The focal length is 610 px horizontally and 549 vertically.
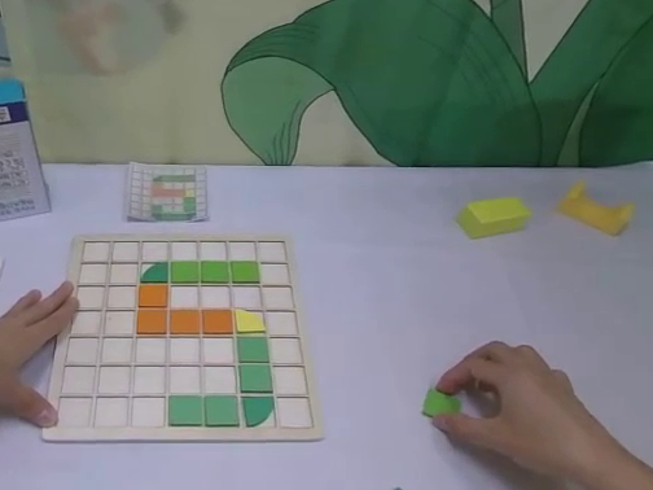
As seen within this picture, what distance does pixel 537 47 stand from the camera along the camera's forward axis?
2.089 feet

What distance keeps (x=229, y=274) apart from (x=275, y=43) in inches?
9.90

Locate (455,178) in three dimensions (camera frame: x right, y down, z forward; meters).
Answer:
(0.143, -0.087, 0.746)

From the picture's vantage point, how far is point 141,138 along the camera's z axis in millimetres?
639

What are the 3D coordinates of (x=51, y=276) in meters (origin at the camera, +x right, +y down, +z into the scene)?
(-0.257, 0.036, 0.546)

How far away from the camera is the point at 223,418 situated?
1.632 ft

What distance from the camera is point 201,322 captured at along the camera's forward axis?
55.2 centimetres

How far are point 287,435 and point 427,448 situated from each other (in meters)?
0.108

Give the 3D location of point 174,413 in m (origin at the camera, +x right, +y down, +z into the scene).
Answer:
(-0.120, 0.149, 0.490)

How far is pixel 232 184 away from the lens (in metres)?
0.674

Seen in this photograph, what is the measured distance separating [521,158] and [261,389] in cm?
43.7

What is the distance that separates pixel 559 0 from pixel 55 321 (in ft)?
1.810

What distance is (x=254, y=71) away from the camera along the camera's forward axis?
59.7cm

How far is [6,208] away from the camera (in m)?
0.568

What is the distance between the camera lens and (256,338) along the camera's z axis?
550 millimetres

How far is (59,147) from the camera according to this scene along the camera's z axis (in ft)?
2.025

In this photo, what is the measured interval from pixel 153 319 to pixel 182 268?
0.068 metres

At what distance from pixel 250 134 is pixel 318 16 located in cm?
16.4
